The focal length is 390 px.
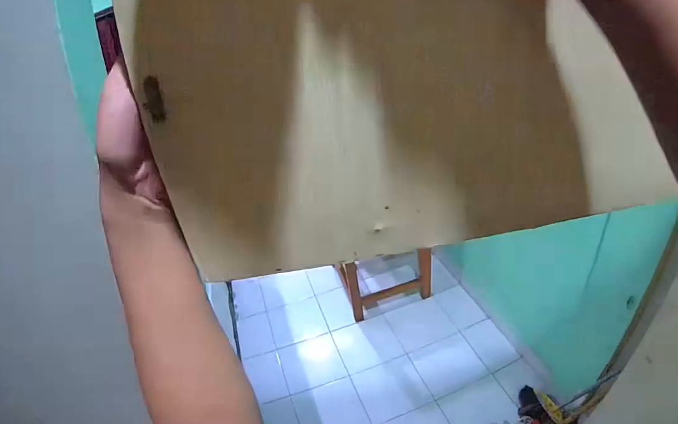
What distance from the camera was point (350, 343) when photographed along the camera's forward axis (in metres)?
1.931

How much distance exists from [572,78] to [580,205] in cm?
10.8

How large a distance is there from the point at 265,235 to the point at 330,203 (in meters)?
0.050

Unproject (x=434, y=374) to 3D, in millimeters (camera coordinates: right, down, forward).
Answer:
(428, 757, 1627)

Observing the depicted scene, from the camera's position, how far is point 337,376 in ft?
5.678

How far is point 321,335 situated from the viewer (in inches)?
79.16

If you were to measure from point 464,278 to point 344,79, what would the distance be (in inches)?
79.22

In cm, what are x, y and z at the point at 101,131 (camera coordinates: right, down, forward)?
(-14.6, -4.9, 19.8)

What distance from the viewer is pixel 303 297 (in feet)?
7.507

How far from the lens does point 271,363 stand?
1903mm

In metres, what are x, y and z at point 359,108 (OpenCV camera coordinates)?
(0.011, -0.058, 0.212)

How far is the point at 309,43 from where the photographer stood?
190 mm

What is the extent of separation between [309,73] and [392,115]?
0.176ft

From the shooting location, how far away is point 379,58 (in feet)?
0.644

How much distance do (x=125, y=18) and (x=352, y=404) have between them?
1740mm

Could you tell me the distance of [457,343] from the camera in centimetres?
173.5

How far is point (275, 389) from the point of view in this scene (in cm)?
172.7
